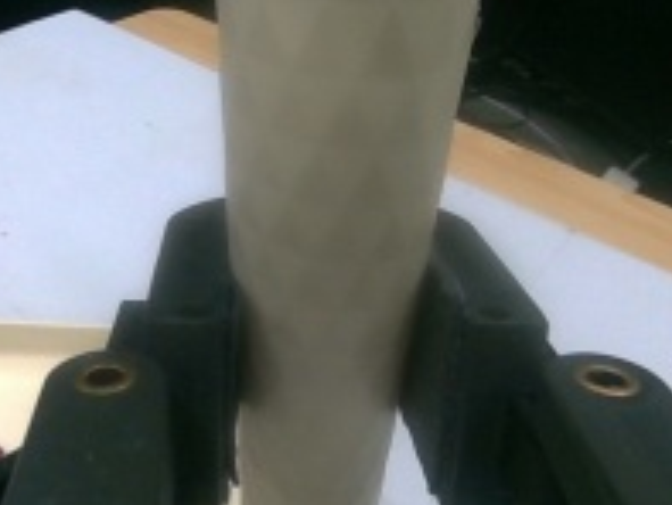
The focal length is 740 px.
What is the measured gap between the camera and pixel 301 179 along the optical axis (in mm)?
72

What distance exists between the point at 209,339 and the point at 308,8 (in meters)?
0.034

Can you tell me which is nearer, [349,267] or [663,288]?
[349,267]

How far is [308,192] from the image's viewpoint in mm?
73

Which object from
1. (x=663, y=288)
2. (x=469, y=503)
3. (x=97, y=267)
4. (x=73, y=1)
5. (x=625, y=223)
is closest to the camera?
(x=469, y=503)

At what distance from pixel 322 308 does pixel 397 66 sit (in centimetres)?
2.8

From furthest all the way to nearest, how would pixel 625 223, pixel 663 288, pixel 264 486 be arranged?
pixel 625 223 → pixel 663 288 → pixel 264 486

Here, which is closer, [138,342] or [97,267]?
[138,342]

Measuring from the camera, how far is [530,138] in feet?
6.246

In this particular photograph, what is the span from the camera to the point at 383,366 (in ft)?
0.299

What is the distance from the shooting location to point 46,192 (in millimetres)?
365

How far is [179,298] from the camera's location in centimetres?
8.0

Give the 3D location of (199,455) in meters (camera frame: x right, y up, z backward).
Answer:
(-0.015, -0.022, -0.080)

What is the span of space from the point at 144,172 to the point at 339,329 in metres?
0.328

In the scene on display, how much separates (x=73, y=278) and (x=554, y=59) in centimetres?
180.9

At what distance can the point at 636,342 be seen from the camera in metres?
0.342

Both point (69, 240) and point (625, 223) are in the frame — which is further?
point (625, 223)

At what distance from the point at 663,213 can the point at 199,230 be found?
42.3 centimetres

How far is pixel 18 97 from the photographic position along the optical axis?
1.429 ft

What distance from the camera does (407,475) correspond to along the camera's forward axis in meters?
0.267

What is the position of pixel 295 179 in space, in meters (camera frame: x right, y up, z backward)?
(-0.004, 0.007, -0.073)

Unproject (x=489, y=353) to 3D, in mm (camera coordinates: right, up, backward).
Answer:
(15, -10, -78)

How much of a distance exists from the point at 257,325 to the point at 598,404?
37 millimetres
